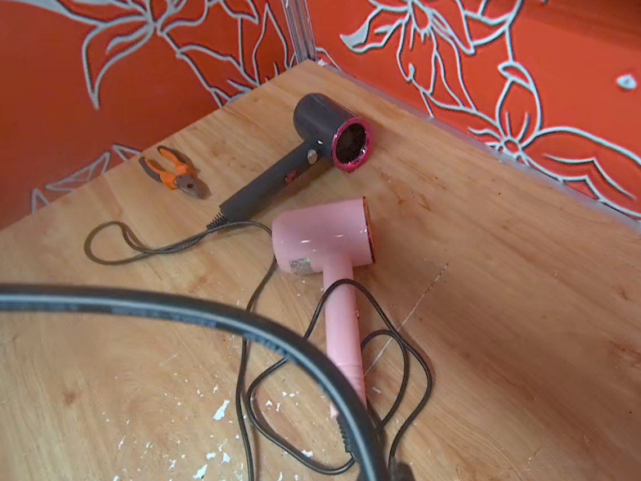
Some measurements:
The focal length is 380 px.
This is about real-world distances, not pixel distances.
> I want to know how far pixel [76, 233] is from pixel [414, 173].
20 inches
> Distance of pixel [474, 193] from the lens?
20 inches
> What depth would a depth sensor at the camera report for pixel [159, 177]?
26 inches
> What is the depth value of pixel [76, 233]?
25 inches
